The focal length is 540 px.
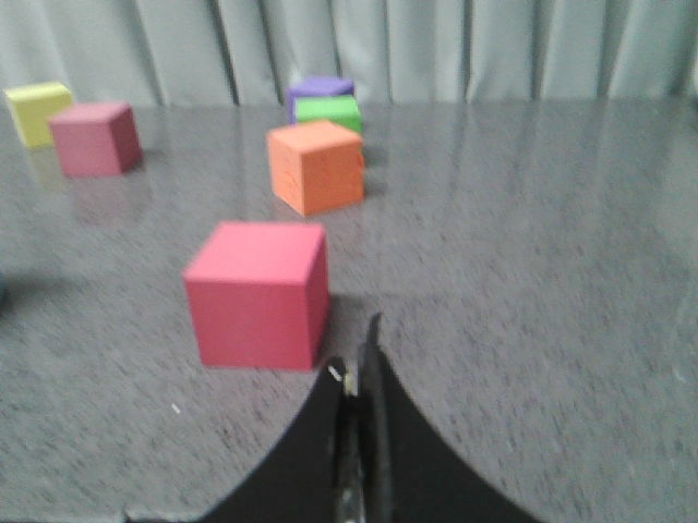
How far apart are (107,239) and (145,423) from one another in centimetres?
21.3

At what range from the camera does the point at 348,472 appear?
8.9 centimetres

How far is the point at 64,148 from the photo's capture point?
0.537 metres

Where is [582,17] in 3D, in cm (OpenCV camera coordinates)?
(29.7, -29.0, 67.9)

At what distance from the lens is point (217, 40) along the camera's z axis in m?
0.733

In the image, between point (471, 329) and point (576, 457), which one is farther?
point (471, 329)

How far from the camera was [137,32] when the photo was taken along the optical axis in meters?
0.746

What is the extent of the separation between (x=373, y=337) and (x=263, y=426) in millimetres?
157

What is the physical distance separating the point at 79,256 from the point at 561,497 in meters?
0.358

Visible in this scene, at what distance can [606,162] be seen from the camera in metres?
0.527

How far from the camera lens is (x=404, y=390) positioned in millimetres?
96

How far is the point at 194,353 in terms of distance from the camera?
1.008 feet

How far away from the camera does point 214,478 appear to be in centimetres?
23.5

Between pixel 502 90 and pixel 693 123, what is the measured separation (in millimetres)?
229

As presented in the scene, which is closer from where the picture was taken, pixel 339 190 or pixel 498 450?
pixel 498 450

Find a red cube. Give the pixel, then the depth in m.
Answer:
[257,294], 0.265 m

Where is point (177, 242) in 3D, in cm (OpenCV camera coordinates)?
(-13.2, -0.5, 42.4)

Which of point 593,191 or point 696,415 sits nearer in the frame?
point 696,415
